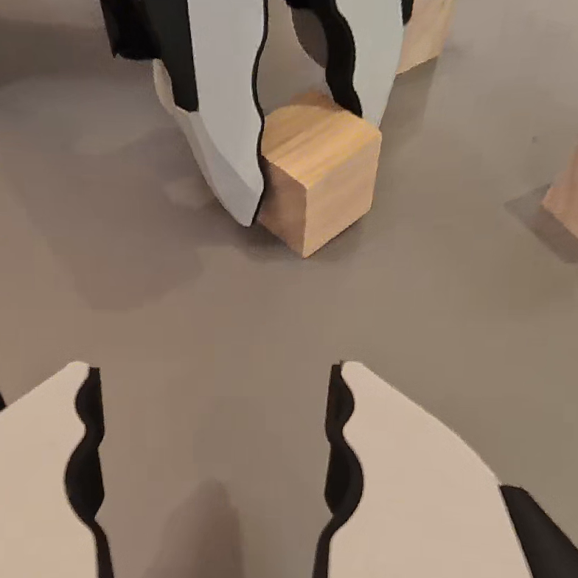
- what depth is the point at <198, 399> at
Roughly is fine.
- 21 centimeters
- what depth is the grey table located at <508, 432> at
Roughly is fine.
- 21 centimeters
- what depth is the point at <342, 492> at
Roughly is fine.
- 10 centimeters
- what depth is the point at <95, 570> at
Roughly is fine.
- 7 centimeters
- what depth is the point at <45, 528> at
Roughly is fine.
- 7 centimeters
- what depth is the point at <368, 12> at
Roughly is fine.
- 23 centimeters
